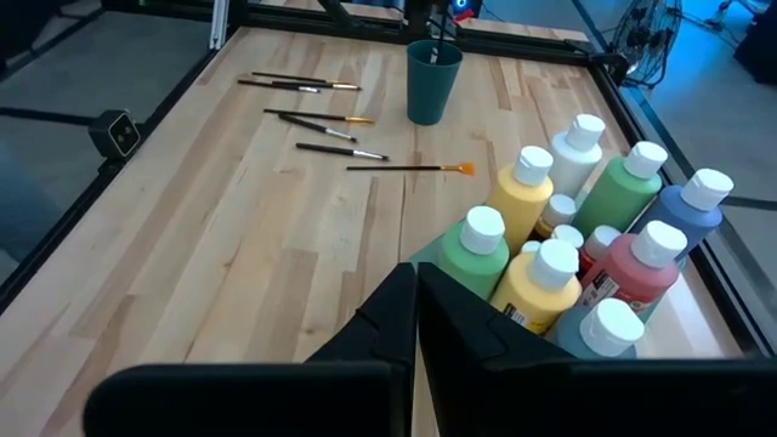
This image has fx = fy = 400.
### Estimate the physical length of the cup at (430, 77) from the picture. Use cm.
12.2 centimeters

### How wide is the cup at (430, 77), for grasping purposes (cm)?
6.8 centimeters

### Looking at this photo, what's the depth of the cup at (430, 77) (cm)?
56.6 centimeters

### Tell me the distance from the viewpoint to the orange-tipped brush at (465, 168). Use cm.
55.8 centimeters

